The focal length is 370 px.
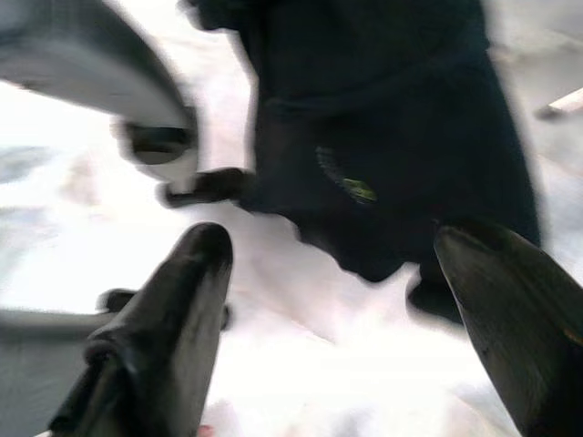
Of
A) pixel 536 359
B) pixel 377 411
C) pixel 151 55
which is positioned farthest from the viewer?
pixel 377 411

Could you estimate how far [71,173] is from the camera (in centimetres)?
82.6

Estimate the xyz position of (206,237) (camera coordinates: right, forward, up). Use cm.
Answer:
(-2.0, 8.8, -0.6)

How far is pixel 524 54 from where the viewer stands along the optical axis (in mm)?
872

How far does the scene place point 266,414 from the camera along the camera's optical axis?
0.692 metres

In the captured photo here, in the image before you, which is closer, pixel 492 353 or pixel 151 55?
pixel 492 353

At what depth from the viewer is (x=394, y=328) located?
72.0cm

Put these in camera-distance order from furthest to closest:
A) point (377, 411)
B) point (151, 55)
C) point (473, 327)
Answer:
point (377, 411) → point (151, 55) → point (473, 327)

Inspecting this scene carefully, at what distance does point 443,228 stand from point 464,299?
21 millimetres

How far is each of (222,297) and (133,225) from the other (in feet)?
2.514

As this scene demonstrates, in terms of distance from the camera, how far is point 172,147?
450 mm

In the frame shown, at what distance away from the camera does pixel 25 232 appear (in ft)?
2.640

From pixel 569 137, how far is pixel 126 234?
1.019 metres

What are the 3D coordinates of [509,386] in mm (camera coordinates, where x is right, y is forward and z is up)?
(44, 74, -35)

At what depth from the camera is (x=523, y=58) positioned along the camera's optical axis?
0.870 meters

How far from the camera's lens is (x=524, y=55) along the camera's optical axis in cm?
87.1

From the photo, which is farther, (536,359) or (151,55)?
(151,55)

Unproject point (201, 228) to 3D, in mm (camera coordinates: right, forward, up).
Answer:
(-23, 93, -4)

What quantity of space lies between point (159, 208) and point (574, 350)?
0.803 m

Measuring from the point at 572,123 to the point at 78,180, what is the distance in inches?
44.77

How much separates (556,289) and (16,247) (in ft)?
3.219

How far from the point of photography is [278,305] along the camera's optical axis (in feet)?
2.406
